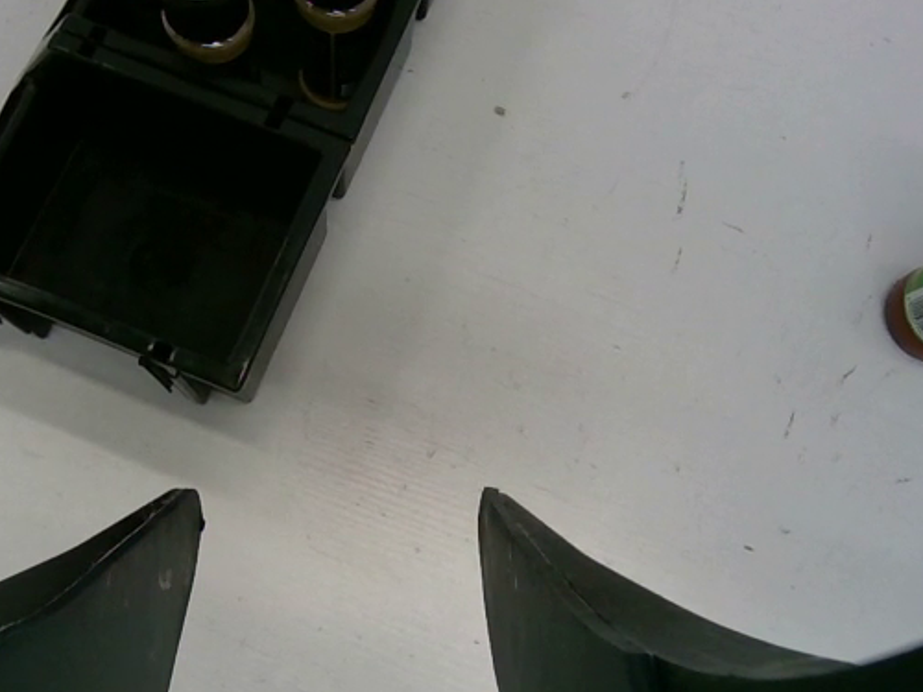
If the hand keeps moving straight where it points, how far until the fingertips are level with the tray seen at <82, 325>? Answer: Roughly 133 mm ahead of the tips.
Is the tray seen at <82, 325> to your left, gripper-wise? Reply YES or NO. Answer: YES
